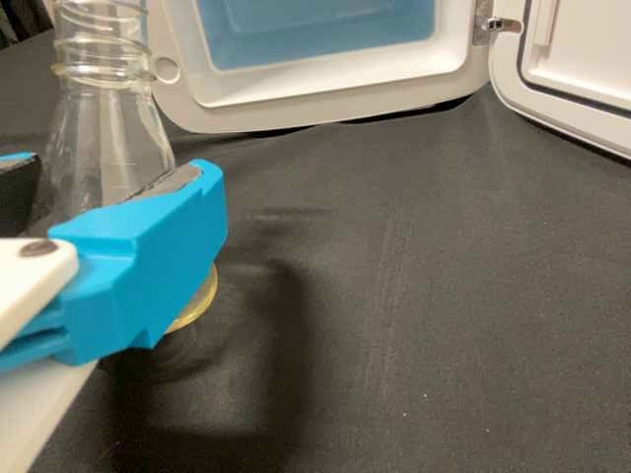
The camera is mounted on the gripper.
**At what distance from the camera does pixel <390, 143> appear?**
Pixel <390, 143> is at a depth of 310 mm.

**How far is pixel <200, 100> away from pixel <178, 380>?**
distance from pixel <200, 100> to pixel <178, 380> is roughly 235 mm

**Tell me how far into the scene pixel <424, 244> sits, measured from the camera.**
From where the picture was taken, pixel <424, 244> is about 221 mm away.

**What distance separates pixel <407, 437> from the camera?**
The depth of pixel <407, 437> is 148 mm.

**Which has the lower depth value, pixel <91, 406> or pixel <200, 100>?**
For pixel <91, 406> versus pixel <200, 100>, closer to the camera is pixel <91, 406>.

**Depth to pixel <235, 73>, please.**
Relative to the camera, pixel <235, 73> sits at a depth of 390 mm.

